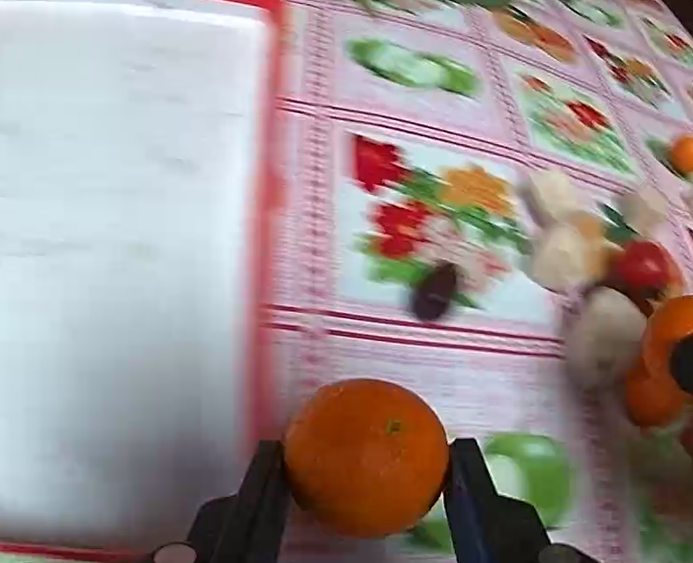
> From the camera, how far is the spot at 426,325 in inches?
8.4 inches
> Is the spot at 87,314 farther from the camera than the spot at 680,123, or is it the other way around?
the spot at 680,123
> Depth comparison between the spot at 321,549 and the spot at 333,422: which is farther?
the spot at 321,549
> Along the viewing direction, how far away is the spot at 144,230 in inches?
7.8 inches
